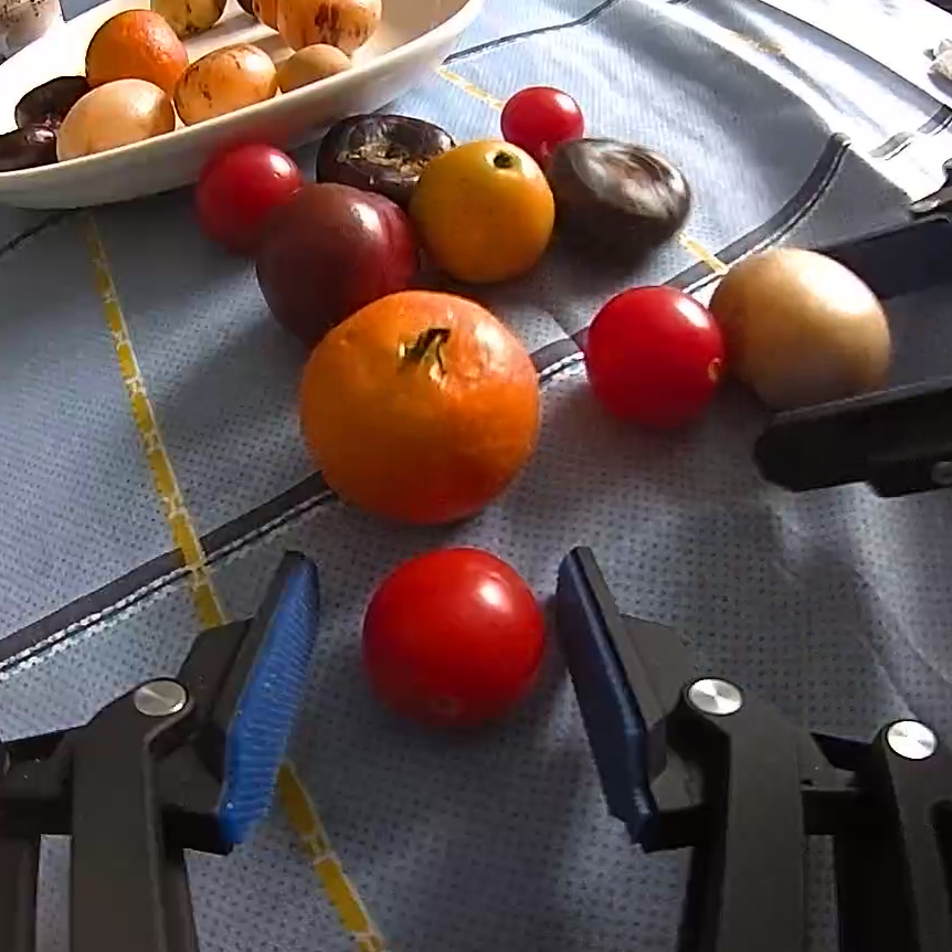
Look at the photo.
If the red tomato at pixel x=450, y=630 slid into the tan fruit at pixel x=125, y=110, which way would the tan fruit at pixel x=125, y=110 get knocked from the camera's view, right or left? left
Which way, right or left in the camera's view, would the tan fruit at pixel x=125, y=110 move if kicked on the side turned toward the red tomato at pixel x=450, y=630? left
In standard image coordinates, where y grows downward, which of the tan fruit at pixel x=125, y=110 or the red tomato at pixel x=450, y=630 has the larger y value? the red tomato
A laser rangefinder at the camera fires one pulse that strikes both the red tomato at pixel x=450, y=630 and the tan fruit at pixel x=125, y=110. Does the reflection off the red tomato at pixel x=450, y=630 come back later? no
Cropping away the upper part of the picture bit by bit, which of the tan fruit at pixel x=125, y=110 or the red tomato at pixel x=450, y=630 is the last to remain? the red tomato
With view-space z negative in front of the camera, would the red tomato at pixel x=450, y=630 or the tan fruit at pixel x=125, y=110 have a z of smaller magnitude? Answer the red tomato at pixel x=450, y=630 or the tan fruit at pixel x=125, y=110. the red tomato
